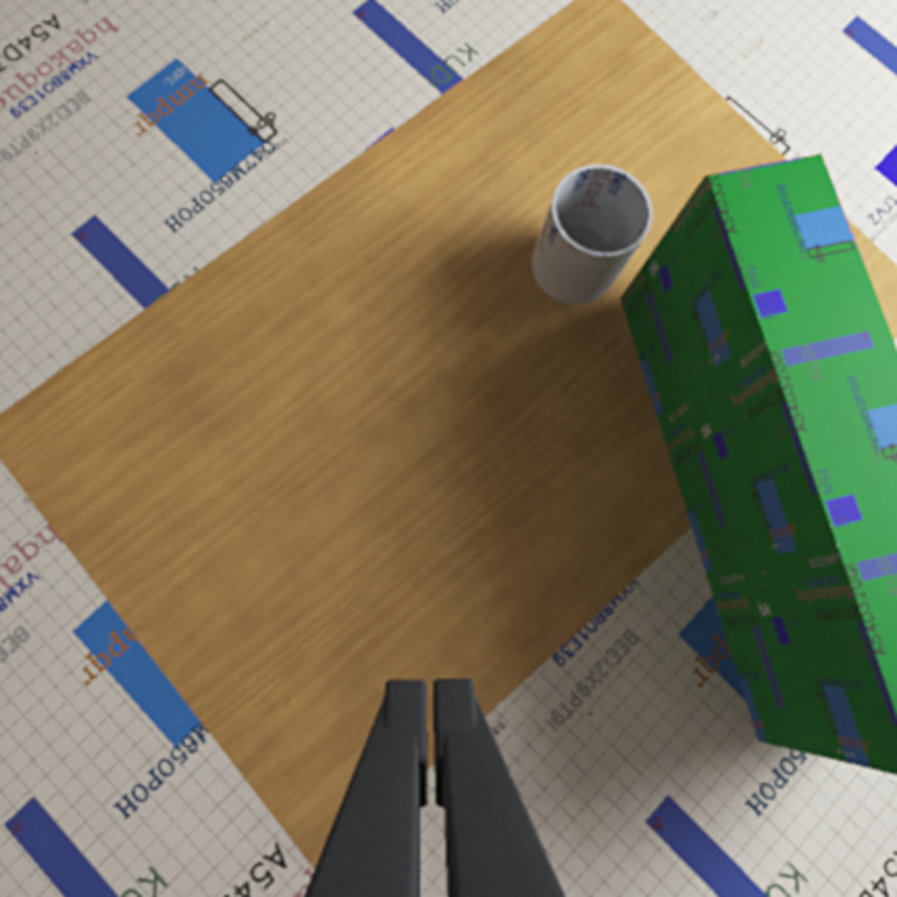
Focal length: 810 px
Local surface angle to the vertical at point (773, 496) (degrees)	0
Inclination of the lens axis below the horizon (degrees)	75
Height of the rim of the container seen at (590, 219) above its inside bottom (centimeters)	5.4
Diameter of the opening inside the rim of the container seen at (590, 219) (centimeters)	4.4
